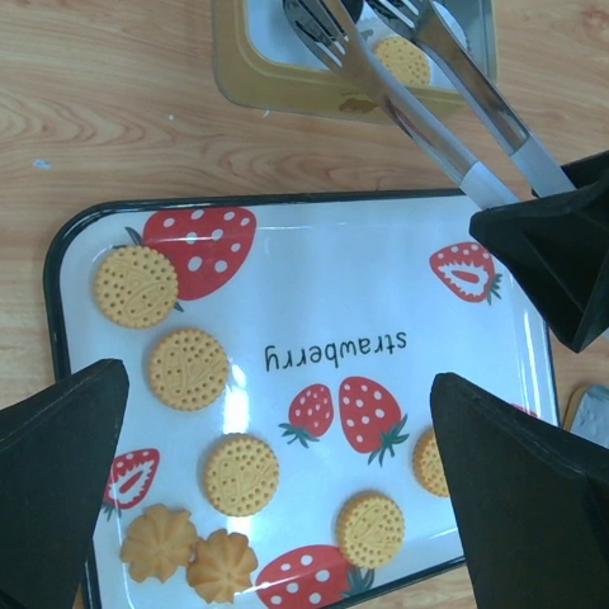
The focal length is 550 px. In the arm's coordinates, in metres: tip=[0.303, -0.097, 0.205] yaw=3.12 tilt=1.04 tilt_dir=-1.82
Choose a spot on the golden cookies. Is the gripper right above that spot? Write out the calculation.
Golden cookies: at (222, 566)
Going straight down, the gripper lands at: (163, 375)
Error right in the picture: about 0.041 m
Error up in the picture: about -0.112 m
Picture right, in the arm's axes = (cos(yaw), sin(yaw)) = (cos(3.12), sin(3.12)) = (-1.000, 0.022)
Picture up, in the arm's axes = (-sin(yaw), cos(yaw)) = (-0.022, -1.000)
Move = error right * picture right + error up * picture up = 0.041 * (-1.000, 0.022) + (-0.112) * (-0.022, -1.000) = (-0.039, 0.113) m
Target = tip + move = (0.303, -0.097) + (-0.039, 0.113) = (0.264, 0.016) m
Distance to move = sqrt((-0.039)^2 + 0.113^2) = 0.120 m
Lined up (within 0.02 m)? 0.120 >= 0.02, so no
